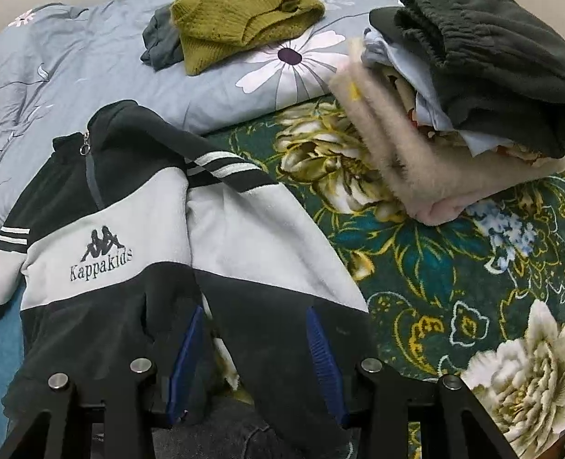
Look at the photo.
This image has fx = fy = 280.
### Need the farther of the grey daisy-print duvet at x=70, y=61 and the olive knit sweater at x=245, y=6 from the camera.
The grey daisy-print duvet.

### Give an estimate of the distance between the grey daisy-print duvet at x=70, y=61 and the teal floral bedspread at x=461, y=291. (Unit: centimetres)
108.0 centimeters.

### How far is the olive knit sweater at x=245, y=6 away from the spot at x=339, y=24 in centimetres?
15.2 centimeters.

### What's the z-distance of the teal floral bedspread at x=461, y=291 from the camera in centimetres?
26.0 centimeters.

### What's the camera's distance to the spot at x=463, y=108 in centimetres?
17.1 centimeters.

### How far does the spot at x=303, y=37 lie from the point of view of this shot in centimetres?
37.6 centimeters.

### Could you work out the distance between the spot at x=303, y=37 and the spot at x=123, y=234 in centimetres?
40.5 centimeters.

